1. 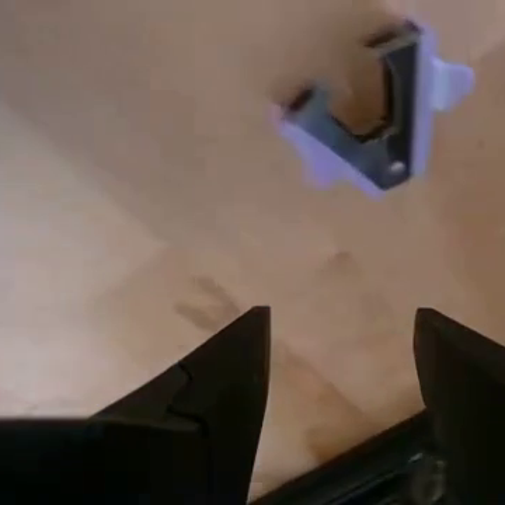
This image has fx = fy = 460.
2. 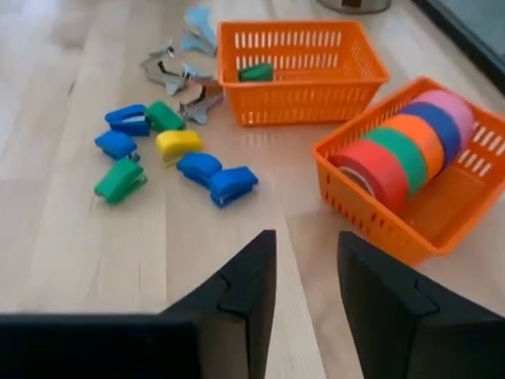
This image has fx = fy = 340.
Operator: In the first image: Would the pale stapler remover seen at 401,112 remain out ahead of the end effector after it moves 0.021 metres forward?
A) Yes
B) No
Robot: A
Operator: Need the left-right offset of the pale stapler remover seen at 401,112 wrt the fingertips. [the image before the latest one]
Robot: 0.016 metres to the right.
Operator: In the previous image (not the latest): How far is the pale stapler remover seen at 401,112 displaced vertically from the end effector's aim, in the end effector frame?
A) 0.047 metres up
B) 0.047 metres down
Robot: A
